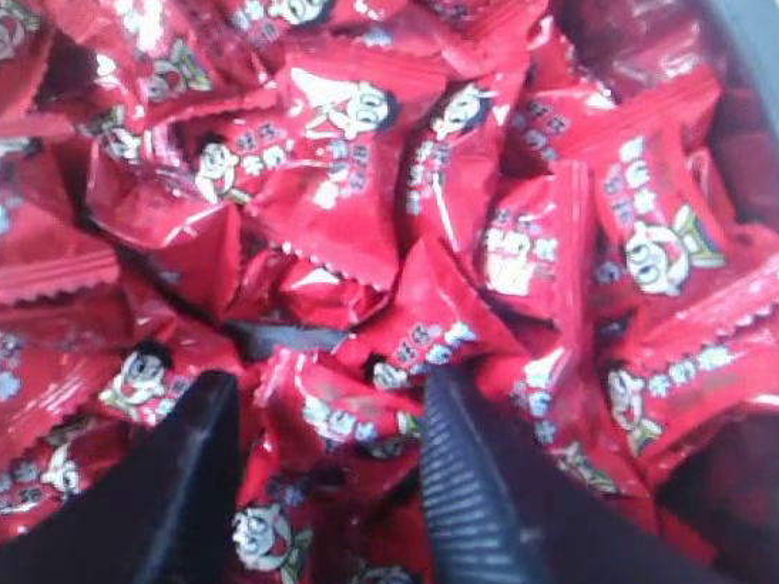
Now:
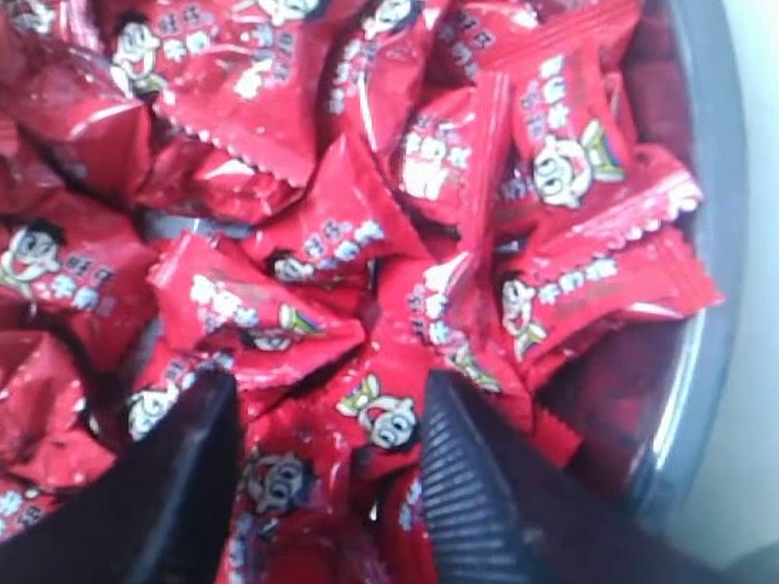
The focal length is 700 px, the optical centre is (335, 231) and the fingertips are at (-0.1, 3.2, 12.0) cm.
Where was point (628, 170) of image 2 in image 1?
[729, 254]
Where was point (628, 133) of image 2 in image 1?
[724, 215]
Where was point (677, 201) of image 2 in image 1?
out of view
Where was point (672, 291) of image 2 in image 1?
out of view
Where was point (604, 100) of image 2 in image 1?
[693, 183]
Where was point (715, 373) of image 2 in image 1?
out of view
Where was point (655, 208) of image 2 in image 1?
[764, 292]
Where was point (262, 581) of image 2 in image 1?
out of view
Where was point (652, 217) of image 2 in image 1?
[762, 301]
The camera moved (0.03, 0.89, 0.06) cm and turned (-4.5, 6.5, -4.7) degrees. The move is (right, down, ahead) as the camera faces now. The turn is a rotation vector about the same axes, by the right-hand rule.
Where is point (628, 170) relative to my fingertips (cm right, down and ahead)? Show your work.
Same point in image 1: (729, 254)
Lens distortion: small
With the camera's turn undone = (729, 254) rotated by (4.5, -6.5, 4.7) degrees = (629, 227)
Shift in y = 227 - 170 = 57 px
Pixels from centre = 227 - 231 = -4 px
Depth = (focal length * move down - pixels from centre * move ahead) / shift = (700 * 0.89 - (-4) * 0.06) / 57 = (623 - (-0.24)) / 57 = 623.24 / 57 = 10.9 cm
Right of the camera = (x - centre x) * depth / focal length = (628 - 335) * 10.9 / 700 = 4.6 cm
Down from the camera = (y - centre y) * depth / focal length = (170 - 231) * 10.9 / 700 = -0.9 cm
Offset = (right, down, depth) - fingertips = (4.6, -0.9, 10.9) - (-0.1, 3.2, 12.0) = (4.7, -4.1, -1.1) cm
Between the fingers? no
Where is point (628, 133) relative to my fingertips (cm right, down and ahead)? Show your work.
Same point in image 1: (724, 215)
Lens distortion: small
With the camera's turn undone = (724, 215) rotated by (4.5, -6.5, 4.7) degrees = (629, 189)
Shift in y = 189 - 133 = 56 px
Pixels from centre = 189 - 231 = -42 px
Depth = (focal length * move down - pixels from centre * move ahead) / shift = (700 * 0.89 - (-42) * 0.06) / 56 = (623 - (-2.52)) / 56 = 625.52 / 56 = 11.2 cm
Right of the camera = (x - centre x) * depth / focal length = (628 - 335) * 11.2 / 700 = 4.7 cm
Down from the camera = (y - centre y) * depth / focal length = (133 - 231) * 11.2 / 700 = -1.6 cm
Offset = (right, down, depth) - fingertips = (4.7, -1.6, 11.2) - (-0.1, 3.2, 12.0) = (4.8, -4.8, -0.8) cm
Between the fingers? no
